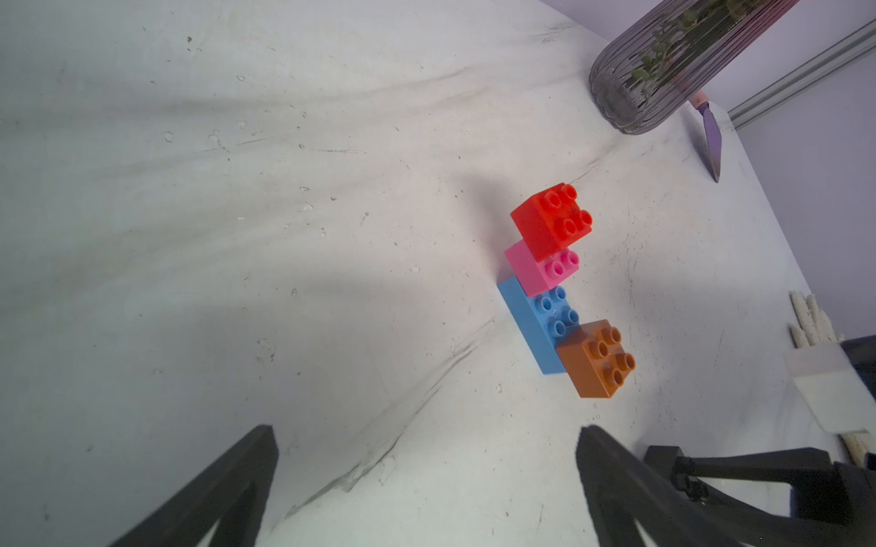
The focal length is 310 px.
Query: Could you work out how far sideways the hand must move to line up with the pink brick at x=539, y=276? In inches, please.
Result: right 2.5
Query: Lateral offset, tool tip to the blue brick at x=545, y=317? In inches, please.
Result: right 2.9
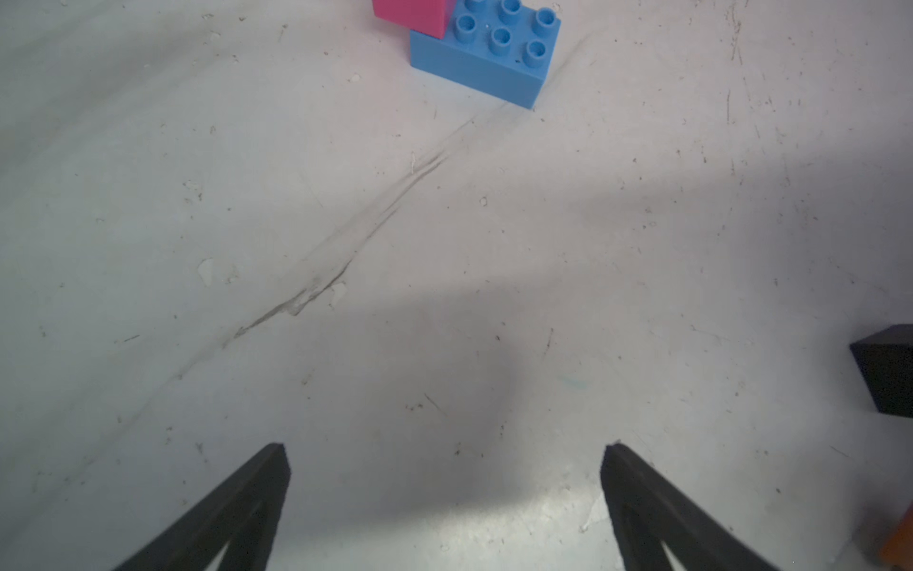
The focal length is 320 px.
Query: Could you work out how far sideways the hand must move to line up with the blue brick? In inches, please.
Result: right 0.8
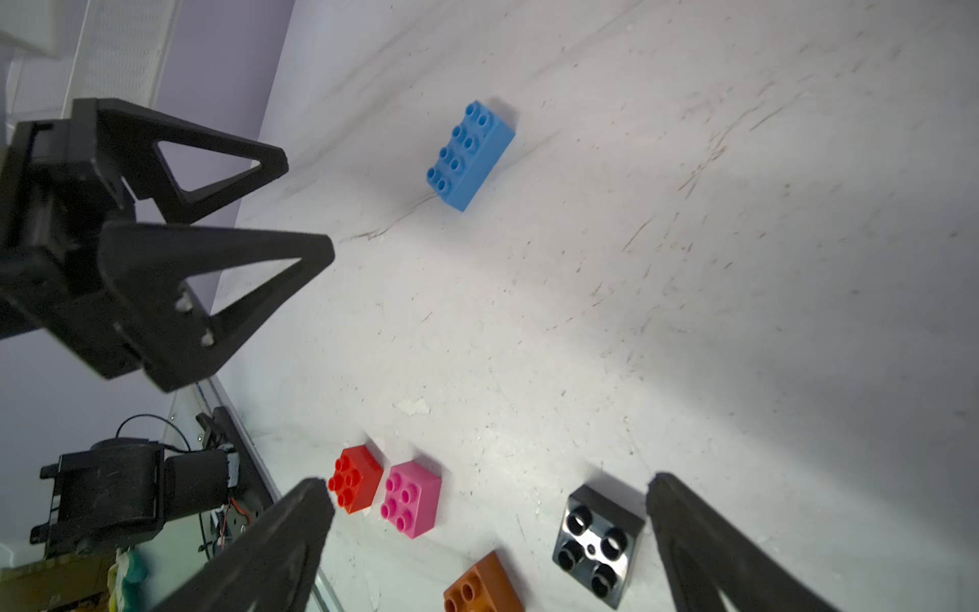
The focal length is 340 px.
Query: Could you work out how far sideways the hand must move to line up with the pink brick at x=413, y=487? In inches, please.
Result: left 1.8
